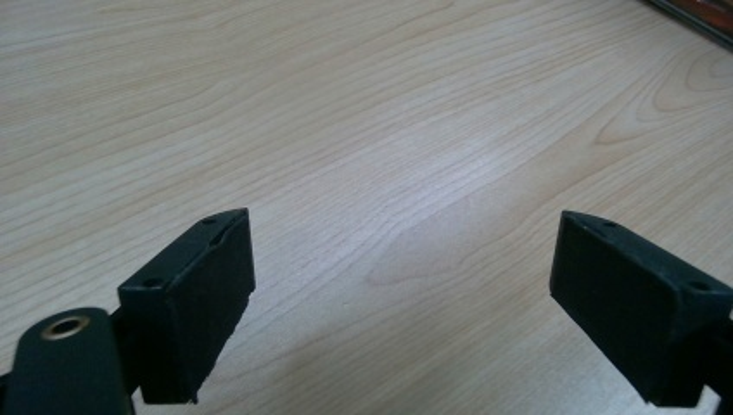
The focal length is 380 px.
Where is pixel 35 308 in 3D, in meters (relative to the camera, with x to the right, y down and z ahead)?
(-0.112, 0.034, 0.126)

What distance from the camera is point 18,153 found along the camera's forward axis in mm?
162

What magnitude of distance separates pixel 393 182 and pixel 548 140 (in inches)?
3.10

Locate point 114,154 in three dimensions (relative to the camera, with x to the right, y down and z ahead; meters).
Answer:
(-0.110, -0.023, 0.163)

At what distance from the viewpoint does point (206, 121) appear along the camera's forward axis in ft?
0.573

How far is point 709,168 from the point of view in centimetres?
16.9

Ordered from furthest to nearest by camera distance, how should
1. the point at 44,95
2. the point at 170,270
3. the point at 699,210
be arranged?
the point at 44,95, the point at 699,210, the point at 170,270

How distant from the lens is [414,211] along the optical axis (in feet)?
0.499

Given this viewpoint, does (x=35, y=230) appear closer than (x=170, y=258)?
No

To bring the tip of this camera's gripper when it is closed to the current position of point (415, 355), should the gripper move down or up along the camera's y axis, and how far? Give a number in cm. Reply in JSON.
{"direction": "down", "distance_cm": 4.1}

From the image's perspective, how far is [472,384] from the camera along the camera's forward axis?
0.386 feet

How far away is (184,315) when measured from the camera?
0.065m

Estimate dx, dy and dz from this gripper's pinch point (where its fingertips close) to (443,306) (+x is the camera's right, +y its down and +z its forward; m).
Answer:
(0.017, 0.027, 0.018)

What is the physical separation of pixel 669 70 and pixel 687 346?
8.32 inches

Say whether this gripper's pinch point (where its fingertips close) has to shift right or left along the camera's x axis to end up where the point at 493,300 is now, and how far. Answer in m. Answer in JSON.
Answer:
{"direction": "right", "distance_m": 0.035}

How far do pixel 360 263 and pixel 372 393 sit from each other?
4.4cm

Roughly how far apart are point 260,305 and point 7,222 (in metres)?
0.106

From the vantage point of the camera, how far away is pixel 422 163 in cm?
16.5

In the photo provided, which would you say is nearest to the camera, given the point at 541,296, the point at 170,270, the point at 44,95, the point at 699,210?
the point at 170,270

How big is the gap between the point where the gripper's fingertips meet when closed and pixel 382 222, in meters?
0.036

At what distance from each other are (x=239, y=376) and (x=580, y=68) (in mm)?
222

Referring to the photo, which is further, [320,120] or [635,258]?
[320,120]

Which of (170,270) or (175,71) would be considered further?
(175,71)

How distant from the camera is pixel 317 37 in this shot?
0.213 metres

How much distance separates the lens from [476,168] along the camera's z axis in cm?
16.5

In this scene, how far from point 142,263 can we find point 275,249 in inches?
1.90

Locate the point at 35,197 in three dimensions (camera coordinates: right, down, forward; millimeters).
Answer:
(-133, -4, 150)
